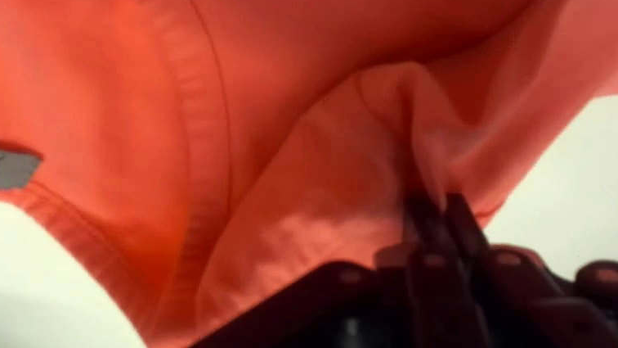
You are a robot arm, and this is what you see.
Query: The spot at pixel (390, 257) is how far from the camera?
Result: approx. 6.0in
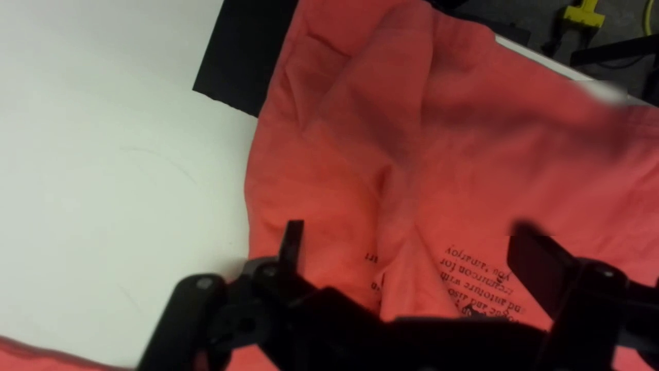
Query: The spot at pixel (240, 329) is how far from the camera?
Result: approx. 4.5in
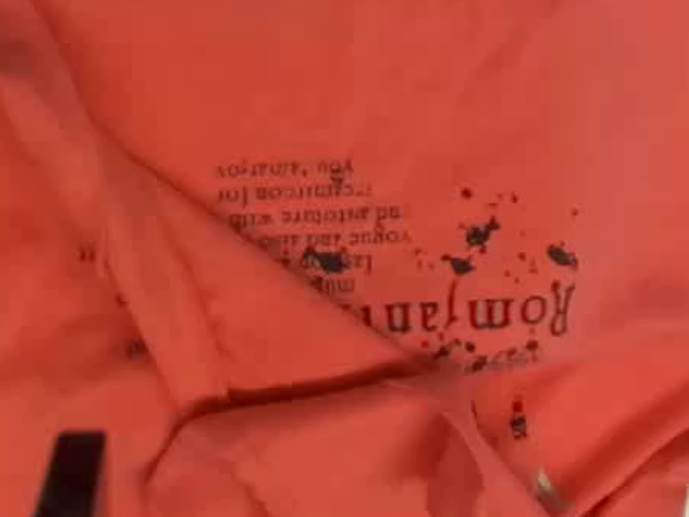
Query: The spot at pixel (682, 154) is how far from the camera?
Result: approx. 17.6in
